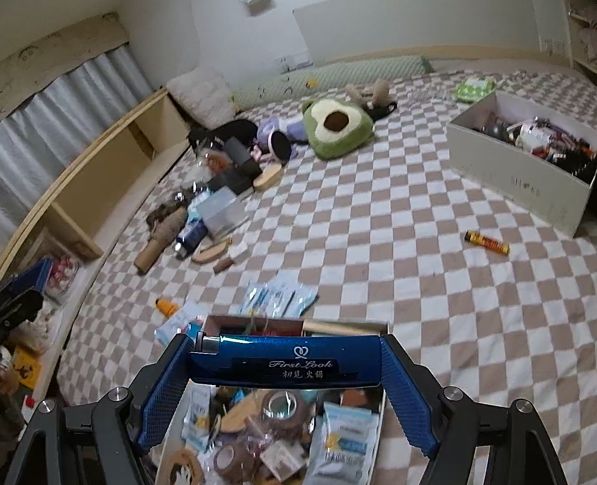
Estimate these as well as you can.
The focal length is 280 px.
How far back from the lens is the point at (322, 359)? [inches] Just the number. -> 4.0
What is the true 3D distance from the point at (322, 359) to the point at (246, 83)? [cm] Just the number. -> 145.3
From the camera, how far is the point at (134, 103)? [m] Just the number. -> 1.109
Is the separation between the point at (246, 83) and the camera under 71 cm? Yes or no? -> No
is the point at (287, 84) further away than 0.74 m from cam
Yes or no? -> Yes
